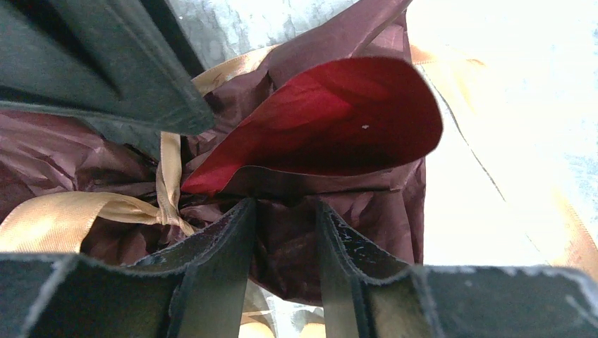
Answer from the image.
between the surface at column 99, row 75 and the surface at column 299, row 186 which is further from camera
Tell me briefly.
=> It's the surface at column 299, row 186.
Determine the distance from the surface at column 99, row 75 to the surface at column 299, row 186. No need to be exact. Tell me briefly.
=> 0.09 meters
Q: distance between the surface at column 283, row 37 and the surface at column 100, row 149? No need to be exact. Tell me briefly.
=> Estimated: 0.11 meters.
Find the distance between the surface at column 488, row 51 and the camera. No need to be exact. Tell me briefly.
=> That's 0.16 meters.
